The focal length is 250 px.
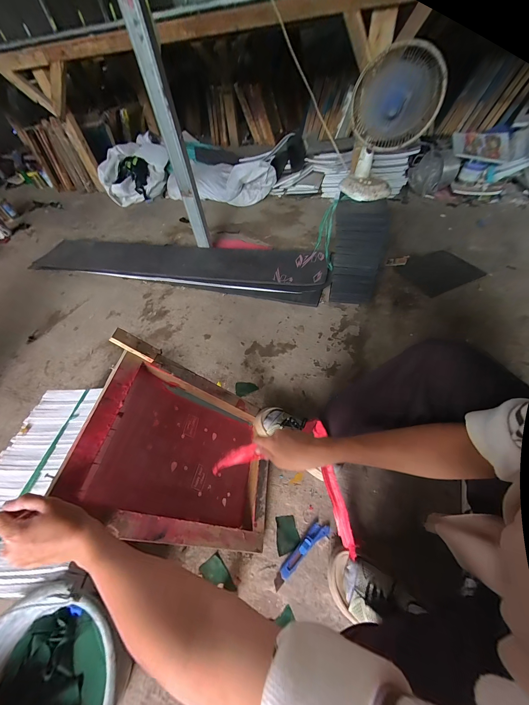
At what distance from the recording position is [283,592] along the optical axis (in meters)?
0.50

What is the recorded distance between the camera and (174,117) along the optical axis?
88.8 centimetres

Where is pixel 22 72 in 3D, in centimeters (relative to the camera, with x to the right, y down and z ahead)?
(-148.7, -171.8, 152.6)

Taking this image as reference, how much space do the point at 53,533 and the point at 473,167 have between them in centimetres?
237.5

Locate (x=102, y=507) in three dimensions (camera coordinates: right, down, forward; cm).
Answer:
(-25.6, 24.5, 39.3)

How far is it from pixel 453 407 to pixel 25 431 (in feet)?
3.00

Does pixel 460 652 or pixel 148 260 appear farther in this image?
pixel 148 260

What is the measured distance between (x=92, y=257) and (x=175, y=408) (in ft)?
4.08

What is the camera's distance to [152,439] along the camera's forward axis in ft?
1.61

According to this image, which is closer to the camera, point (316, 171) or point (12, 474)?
point (12, 474)

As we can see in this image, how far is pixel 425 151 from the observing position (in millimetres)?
1531

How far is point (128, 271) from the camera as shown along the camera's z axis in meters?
1.22

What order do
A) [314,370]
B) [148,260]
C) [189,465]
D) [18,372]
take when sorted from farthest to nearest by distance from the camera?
[148,260]
[18,372]
[314,370]
[189,465]

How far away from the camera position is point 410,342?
85.9cm

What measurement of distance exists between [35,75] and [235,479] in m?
2.61

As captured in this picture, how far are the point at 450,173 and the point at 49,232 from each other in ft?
8.85

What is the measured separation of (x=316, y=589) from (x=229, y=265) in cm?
113.8

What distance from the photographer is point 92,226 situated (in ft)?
5.49

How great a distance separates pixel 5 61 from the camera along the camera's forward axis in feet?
4.88

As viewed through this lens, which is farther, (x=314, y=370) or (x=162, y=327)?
(x=162, y=327)

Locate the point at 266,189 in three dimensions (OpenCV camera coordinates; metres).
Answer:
(0.012, -1.079, 1.639)

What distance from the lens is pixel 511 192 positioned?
1456 mm

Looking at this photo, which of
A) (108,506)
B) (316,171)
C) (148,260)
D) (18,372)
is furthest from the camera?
(316,171)
